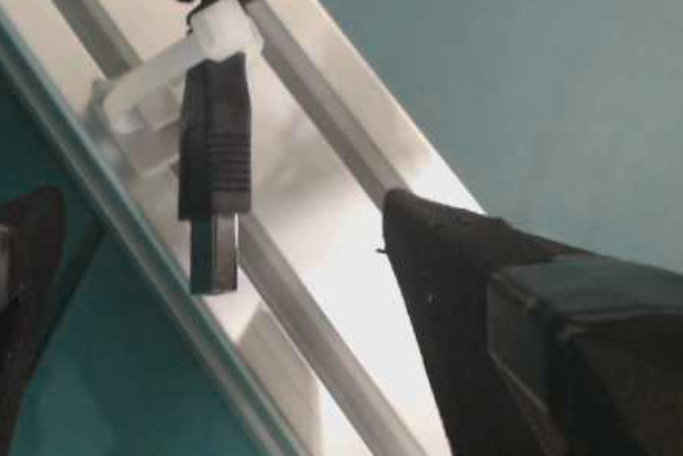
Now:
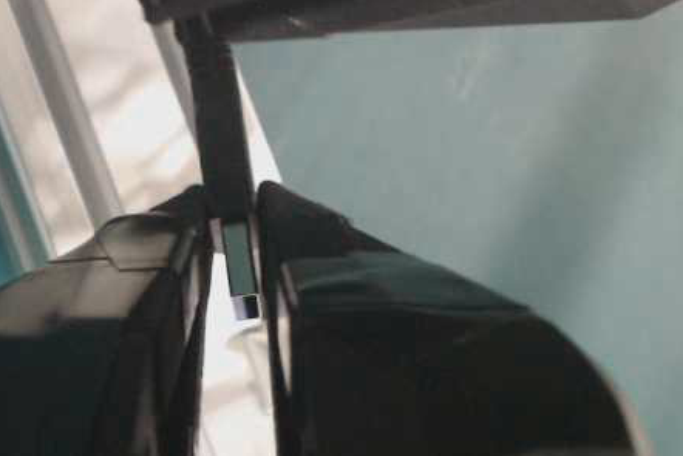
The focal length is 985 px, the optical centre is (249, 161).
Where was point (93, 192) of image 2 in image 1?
[341, 379]
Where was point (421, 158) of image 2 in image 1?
out of view
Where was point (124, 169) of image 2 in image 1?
[368, 342]
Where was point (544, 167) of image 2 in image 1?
out of view
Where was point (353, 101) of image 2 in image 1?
[605, 167]
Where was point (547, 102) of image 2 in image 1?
out of view
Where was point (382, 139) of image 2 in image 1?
[655, 201]
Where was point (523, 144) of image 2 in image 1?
out of view
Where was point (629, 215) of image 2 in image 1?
out of view
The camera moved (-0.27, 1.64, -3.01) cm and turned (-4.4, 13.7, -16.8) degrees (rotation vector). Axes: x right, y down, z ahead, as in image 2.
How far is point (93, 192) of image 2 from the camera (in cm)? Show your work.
Same point in image 1: (341, 379)
Lens distortion: small
With the camera's turn undone = (341, 379) rotated by (4.4, -13.7, 16.8) degrees = (52, 287)
Shift in y = 287 - 192 = 95 px
Pixels from centre = 287 - 161 = 126 px
Depth = (focal length * move down - pixels from centre * move ahead) / shift = (985 * 1.64 - 126 * (-3.01)) / 95 = (1615.4 - (-379.26)) / 95 = 1994.66 / 95 = 21.0 cm
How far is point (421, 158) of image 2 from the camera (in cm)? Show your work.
Same point in image 1: out of view, so can't triangulate
Estimated depth ≈ 28.6 cm
